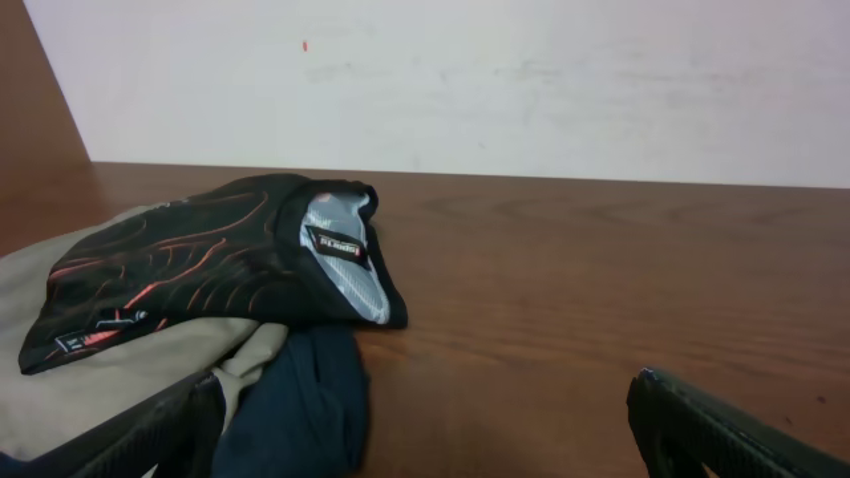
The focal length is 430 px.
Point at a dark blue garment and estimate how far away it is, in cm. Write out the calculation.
Pixel: (294, 437)
Opposite edges: (245, 402), (367, 402)
Size in the image = 367 - 245 = 122 px
Real size: about 6.8 cm
Distance = focal length * real size / size in the image = 430 * 6.8 / 122 = 24.0 cm
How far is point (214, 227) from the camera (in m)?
0.300
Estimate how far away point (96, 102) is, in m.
0.602
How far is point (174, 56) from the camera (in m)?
0.560
